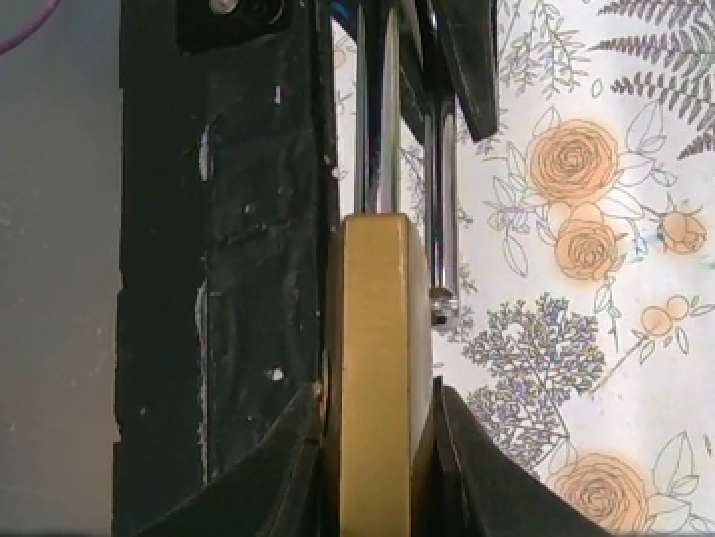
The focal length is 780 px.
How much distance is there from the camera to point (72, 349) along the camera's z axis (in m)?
0.43

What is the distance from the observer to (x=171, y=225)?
42.5 centimetres

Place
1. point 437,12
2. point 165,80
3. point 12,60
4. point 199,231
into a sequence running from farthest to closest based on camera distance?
point 12,60 → point 165,80 → point 199,231 → point 437,12

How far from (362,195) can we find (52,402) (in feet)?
1.20

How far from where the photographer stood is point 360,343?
0.324ft

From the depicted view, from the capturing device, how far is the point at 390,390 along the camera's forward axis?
97 millimetres

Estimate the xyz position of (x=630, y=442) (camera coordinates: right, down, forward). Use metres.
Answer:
(0.109, 0.070, 0.305)

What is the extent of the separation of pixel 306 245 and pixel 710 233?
0.610ft

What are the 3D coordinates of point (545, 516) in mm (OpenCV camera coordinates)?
(20, 27, 83)

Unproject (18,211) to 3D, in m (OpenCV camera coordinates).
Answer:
(-0.203, -0.034, 0.476)

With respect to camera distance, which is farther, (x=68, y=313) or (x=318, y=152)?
(x=68, y=313)

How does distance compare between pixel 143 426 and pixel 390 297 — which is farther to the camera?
pixel 143 426

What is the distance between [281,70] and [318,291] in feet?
0.41

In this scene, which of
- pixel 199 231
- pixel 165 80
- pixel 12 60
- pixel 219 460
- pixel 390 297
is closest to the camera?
pixel 390 297

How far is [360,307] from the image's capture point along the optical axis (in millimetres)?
100

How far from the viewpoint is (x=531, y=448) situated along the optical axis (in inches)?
12.60

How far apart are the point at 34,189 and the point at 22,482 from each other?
17.1 cm

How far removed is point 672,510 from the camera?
0.961 feet

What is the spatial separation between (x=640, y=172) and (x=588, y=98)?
1.69 inches

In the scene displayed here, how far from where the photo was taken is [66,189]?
0.46 metres

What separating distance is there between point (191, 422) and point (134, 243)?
0.352ft

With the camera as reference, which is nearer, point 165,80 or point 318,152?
point 318,152

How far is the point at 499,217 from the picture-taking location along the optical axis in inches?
13.84
